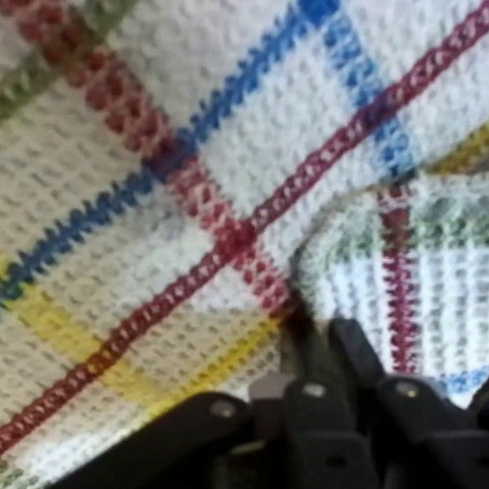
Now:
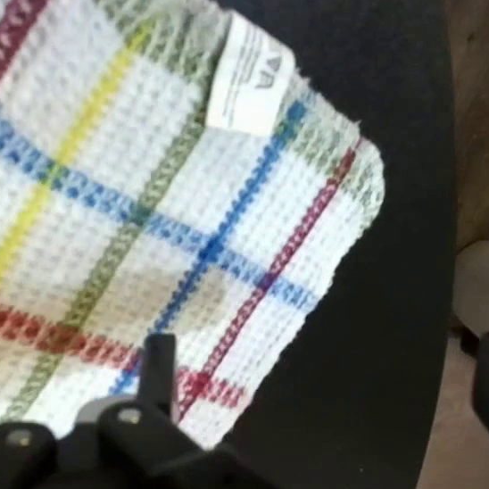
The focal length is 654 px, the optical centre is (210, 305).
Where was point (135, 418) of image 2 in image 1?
on the gripper
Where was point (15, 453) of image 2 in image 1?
on the gripper
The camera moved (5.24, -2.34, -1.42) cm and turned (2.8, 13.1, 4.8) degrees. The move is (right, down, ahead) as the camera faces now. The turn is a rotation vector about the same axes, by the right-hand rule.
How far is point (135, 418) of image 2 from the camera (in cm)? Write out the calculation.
Same point in image 1: it moves with the camera, so can't triangulate
Depth: about 11.9 cm
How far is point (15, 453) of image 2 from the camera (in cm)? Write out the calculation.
Same point in image 1: it moves with the camera, so can't triangulate
Depth: about 10.7 cm
